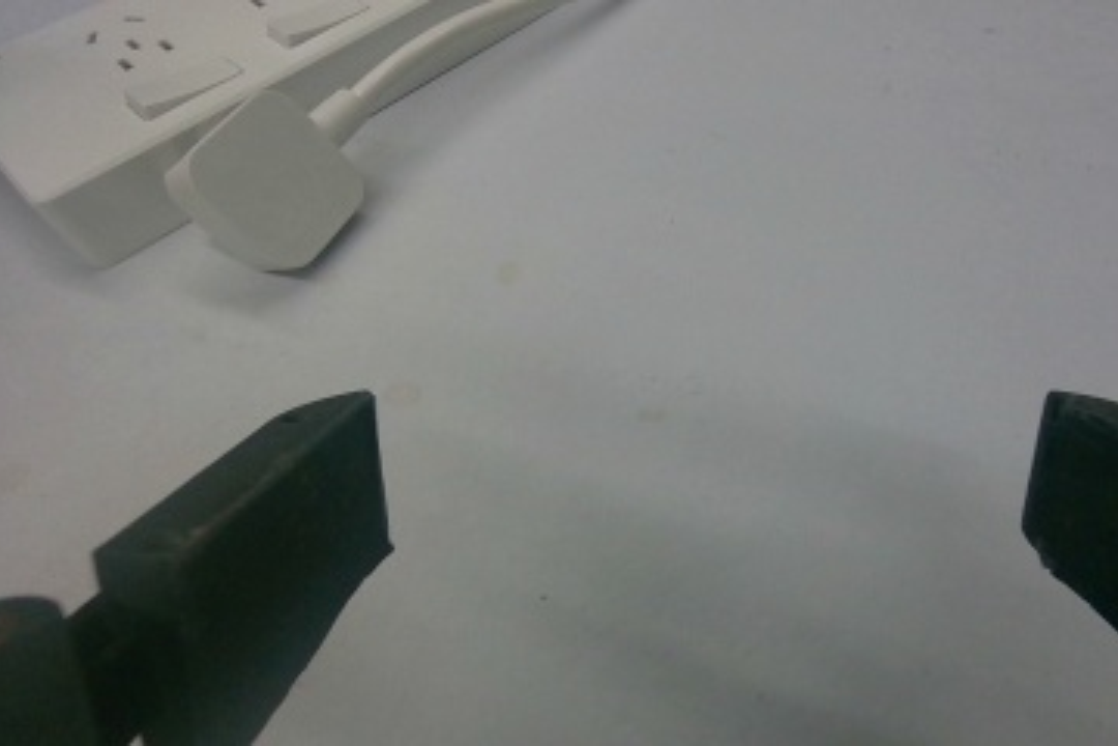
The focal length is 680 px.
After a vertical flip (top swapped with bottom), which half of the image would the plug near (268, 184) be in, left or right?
Left

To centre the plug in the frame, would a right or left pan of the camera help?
Left

